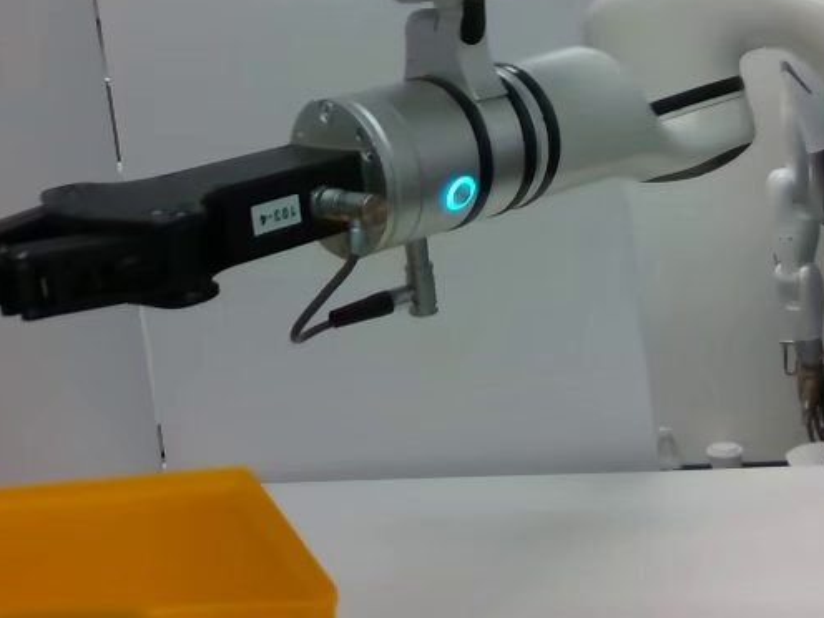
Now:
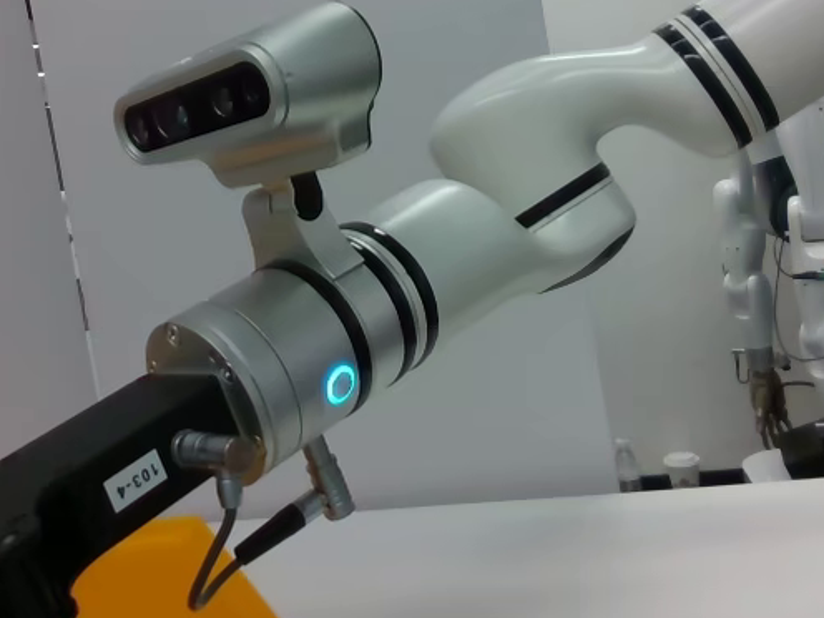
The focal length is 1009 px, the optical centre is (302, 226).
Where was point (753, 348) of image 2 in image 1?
[802, 339]
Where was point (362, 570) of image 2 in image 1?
[405, 534]
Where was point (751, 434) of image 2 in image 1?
[796, 427]
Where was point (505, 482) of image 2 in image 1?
[548, 456]
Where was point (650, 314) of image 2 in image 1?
[698, 303]
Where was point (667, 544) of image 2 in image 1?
[708, 520]
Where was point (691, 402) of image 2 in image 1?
[737, 393]
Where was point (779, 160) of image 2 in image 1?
out of view
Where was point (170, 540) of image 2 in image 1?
[225, 489]
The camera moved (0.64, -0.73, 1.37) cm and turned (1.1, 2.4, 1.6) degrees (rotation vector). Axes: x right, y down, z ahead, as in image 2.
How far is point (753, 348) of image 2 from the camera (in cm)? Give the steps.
Same point in image 1: (802, 339)
Lens distortion: small
Corrected for the turn = (802, 339) rotated by (-1.1, -2.4, -1.6) degrees = (755, 343)
Parallax in y = 343 − 348 = -5 px, too small to triangulate
Depth ≈ 222.9 cm
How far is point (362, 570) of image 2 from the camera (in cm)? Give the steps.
Same point in image 1: (405, 534)
Lens distortion: small
Corrected for the turn = (405, 534) rotated by (-1.1, -2.4, -1.6) degrees = (372, 552)
Parallax in y = 552 − 570 = -18 px
Pixels from centre = 552 − 226 = 326 px
Depth = (focal length × move down − pixels from centre × move ahead) / parallax = (1009 × (-0.73) − 326 × 1.37) / (-18) = (-736.57 − 446.62) / (-18) = -1183.19 / (-18) = 65.7 cm
